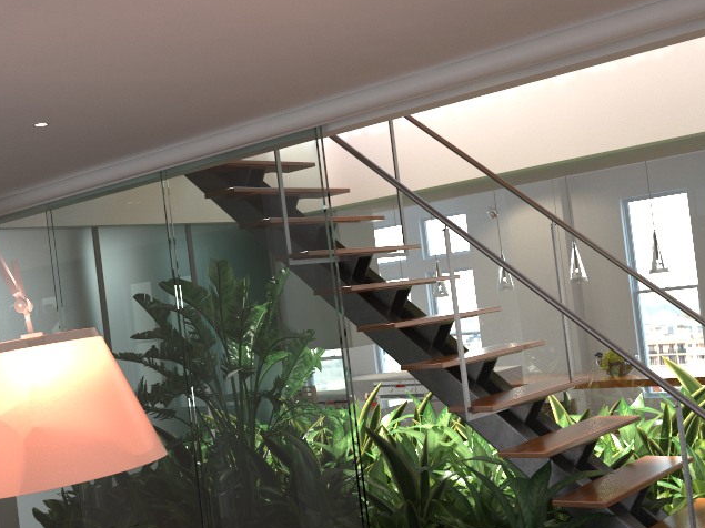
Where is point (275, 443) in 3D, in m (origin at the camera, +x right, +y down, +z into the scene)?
(-0.31, 0.71, 3.91)

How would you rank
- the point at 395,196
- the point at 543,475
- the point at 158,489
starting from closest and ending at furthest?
the point at 543,475, the point at 158,489, the point at 395,196

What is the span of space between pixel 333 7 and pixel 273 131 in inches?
51.1

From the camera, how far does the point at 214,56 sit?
2748 mm

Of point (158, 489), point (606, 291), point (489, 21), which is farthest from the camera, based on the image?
point (606, 291)

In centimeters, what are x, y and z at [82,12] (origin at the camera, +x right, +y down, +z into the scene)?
(-61, -57, 224)

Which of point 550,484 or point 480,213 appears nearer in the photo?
point 550,484

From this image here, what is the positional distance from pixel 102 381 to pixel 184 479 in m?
2.78

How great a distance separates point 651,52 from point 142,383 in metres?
3.13

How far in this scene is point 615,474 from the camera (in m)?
3.69

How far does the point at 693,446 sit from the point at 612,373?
103 centimetres

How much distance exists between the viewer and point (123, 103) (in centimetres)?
320

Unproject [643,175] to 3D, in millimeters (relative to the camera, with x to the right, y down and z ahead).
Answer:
(1611, -488, 5449)

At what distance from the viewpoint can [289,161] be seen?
3.78m

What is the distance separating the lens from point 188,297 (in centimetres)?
421

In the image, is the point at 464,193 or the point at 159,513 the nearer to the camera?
the point at 159,513

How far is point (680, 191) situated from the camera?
209 inches

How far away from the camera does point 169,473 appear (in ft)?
14.3

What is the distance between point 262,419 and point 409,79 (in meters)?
1.52

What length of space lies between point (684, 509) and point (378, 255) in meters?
1.73

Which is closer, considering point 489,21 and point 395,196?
point 489,21

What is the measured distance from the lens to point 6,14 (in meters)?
2.19

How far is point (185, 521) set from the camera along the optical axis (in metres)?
4.31
